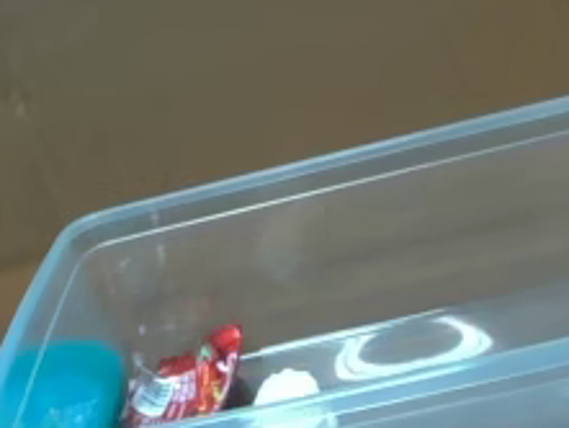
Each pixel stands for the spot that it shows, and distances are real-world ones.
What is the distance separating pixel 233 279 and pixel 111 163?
0.693 feet

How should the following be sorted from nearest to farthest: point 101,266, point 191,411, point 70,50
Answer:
1. point 191,411
2. point 101,266
3. point 70,50

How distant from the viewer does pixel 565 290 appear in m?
0.441

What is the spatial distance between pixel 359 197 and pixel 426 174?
0.036m

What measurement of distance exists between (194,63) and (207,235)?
0.642ft

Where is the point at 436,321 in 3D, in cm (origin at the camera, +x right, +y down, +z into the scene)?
(8.0, 5.6, 44.5)

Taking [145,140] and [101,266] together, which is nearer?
[101,266]

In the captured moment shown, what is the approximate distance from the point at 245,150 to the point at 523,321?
0.266 meters

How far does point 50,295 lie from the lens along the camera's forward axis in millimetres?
371

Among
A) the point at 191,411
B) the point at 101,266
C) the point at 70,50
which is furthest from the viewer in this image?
the point at 70,50

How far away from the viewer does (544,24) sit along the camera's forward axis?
1.966 ft

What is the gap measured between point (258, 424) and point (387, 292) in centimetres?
20.4

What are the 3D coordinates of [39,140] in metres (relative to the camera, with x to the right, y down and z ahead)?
(-0.179, -0.054, 0.604)

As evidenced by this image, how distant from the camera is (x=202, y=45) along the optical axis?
1.919ft

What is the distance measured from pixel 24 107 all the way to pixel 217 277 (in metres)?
0.239

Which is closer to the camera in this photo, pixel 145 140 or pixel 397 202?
pixel 397 202

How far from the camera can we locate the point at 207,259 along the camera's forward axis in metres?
0.440

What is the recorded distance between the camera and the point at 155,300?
0.444 metres

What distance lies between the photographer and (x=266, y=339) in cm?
45.8

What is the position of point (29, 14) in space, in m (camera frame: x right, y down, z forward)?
(-0.175, -0.136, 0.565)

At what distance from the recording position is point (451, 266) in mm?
446

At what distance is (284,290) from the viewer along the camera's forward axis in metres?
0.449
